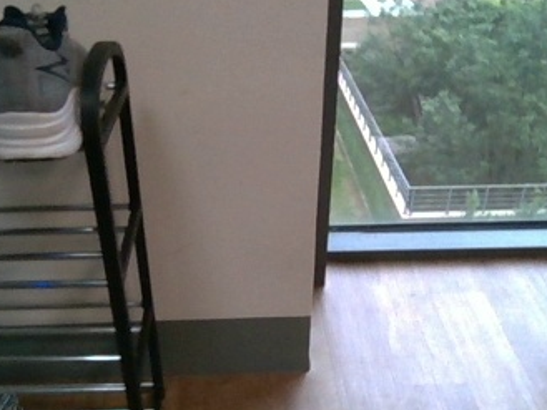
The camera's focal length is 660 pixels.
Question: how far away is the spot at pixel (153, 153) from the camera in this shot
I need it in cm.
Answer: 83.6cm

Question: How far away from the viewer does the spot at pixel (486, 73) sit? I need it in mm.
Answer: 1342mm

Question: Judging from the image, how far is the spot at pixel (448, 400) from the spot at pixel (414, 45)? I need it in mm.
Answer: 665mm

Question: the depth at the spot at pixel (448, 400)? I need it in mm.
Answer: 1052mm

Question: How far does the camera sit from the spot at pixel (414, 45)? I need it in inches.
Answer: 51.2in

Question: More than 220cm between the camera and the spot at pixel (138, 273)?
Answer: No

